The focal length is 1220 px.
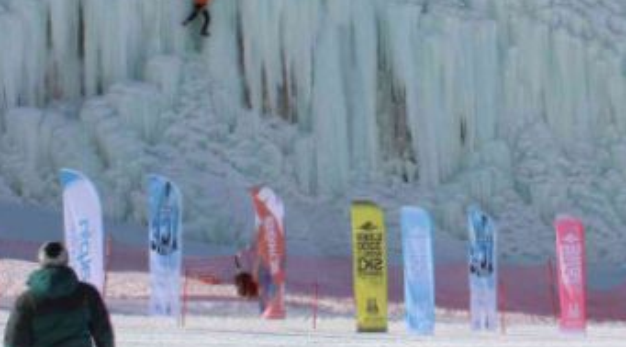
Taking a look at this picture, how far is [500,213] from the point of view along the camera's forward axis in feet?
93.7

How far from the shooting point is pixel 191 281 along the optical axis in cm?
2116

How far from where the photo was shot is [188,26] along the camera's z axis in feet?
91.1

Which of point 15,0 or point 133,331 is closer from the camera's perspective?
point 133,331

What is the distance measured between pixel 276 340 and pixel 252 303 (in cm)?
516

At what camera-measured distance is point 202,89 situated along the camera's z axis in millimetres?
27402

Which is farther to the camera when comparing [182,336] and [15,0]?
[15,0]

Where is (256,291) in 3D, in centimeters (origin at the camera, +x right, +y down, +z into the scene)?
(-94, 195, 2033)

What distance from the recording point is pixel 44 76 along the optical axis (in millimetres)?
26408

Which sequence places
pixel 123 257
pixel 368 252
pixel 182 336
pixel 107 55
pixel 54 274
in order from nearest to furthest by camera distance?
pixel 54 274, pixel 182 336, pixel 368 252, pixel 123 257, pixel 107 55

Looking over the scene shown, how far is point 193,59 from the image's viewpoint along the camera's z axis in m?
27.6

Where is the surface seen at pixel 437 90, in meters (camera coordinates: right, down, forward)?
(2.95, -1.95, 28.82)

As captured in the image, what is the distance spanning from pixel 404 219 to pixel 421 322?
4.96ft

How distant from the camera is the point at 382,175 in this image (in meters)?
28.2

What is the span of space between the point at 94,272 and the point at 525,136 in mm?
16240

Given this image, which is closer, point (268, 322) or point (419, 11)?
point (268, 322)

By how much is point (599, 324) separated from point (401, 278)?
3.93 m

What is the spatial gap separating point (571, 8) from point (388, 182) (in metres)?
7.36

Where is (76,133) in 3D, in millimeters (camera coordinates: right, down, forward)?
(-4927, -841, 25675)

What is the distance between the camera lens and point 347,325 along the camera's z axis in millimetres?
18835

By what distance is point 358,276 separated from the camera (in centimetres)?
1766

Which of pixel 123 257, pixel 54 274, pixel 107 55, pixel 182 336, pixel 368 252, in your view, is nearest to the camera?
pixel 54 274

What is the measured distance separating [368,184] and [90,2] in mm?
7358
